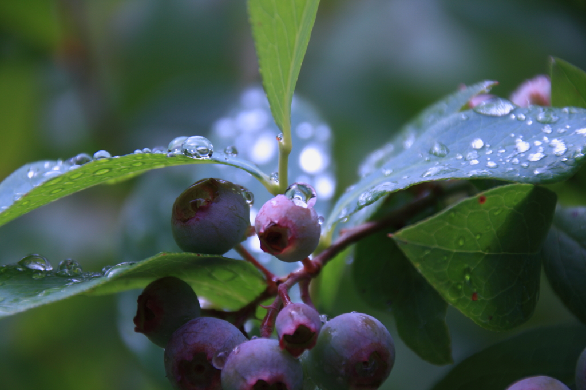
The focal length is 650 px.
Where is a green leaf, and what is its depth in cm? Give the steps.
Pixel: (486, 253)
Edges: (434, 287), (555, 205)
Apparent size = √((555 − 434)² + (287 − 205)²) = 146 px
True size ≈ 2.2 cm
Depth = focal length × true size / apparent size = 650 × 2.2 / 146 = 9.8 cm
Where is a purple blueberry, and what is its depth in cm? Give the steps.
Pixel: (210, 217)
Edges: (175, 240), (243, 195)
Apparent size = √((243 − 175)² + (240 − 195)²) = 82 px
True size ≈ 1.3 cm
Depth = focal length × true size / apparent size = 650 × 1.3 / 82 = 10.3 cm
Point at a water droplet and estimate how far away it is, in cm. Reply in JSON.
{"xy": [494, 107], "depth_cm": 11.3}
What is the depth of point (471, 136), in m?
0.109
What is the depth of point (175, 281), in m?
0.100
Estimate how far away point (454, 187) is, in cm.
13.2
